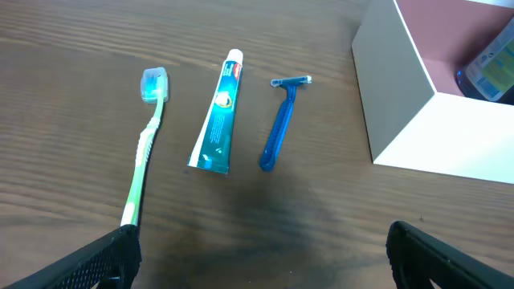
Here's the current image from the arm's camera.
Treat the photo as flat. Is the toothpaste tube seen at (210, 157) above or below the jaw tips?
The toothpaste tube seen at (210, 157) appears above the jaw tips in the photo.

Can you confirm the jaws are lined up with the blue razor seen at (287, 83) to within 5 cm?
Yes

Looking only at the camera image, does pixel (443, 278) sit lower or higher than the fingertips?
Pixel (443, 278) is lower in the camera image.

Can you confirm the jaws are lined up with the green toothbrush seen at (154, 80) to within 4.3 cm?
No

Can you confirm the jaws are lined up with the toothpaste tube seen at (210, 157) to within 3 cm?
No

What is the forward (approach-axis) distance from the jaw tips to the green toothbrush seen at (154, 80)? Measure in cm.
Around 18.7 cm to go.

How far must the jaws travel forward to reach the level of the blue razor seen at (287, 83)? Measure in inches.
I'd say 8.5 in.

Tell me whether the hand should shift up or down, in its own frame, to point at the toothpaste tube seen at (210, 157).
You'd move down.

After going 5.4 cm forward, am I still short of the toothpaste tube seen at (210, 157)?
Yes

